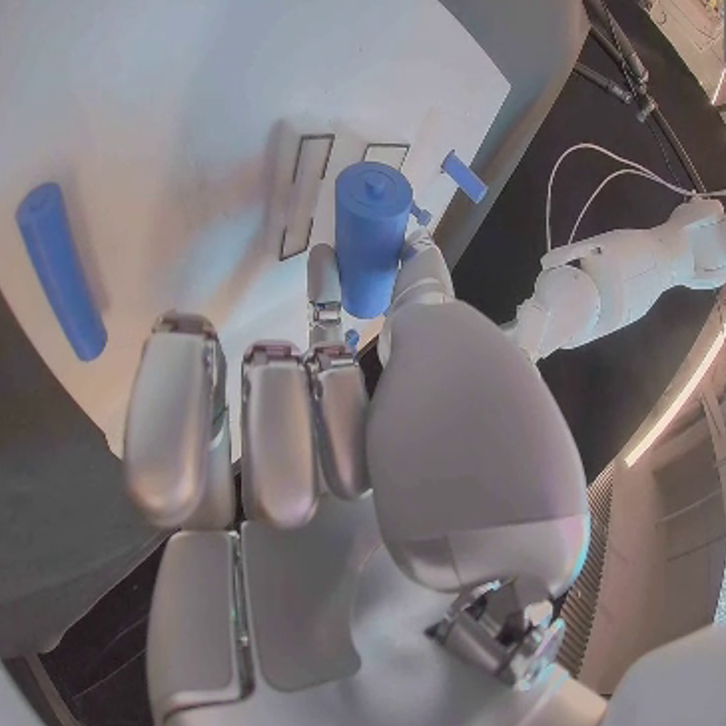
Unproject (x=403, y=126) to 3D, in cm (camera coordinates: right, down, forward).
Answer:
(2.4, -11.6, 13.7)

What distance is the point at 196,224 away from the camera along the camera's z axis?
87mm

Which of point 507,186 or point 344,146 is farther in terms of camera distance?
point 507,186

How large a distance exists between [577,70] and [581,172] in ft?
0.658

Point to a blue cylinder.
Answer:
(371, 238)

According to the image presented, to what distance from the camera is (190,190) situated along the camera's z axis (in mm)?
76

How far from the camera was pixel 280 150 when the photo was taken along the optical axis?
0.093 m

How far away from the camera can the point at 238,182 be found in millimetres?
90

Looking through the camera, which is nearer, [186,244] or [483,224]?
[186,244]

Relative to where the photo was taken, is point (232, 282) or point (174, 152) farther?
point (232, 282)

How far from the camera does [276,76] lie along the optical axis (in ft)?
0.226

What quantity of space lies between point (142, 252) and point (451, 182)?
286 millimetres

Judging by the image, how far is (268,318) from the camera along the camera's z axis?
17.2cm

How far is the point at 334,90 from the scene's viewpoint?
8.9cm

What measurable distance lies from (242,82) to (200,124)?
18mm

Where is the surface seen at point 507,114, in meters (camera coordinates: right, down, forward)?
(0.181, -0.247, 0.245)

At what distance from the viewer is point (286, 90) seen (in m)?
0.076

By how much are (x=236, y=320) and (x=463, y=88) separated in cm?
20.6
